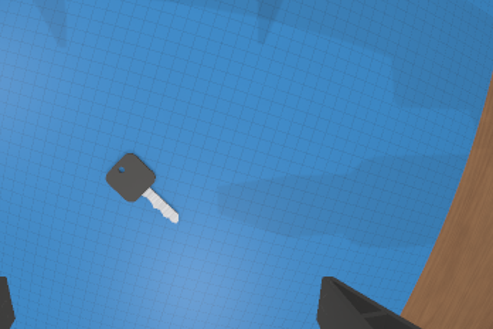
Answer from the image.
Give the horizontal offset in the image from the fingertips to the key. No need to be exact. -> 2 cm to the left.
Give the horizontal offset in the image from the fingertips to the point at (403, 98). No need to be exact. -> 16 cm to the right.
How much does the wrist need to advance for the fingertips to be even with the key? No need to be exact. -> 13 cm.
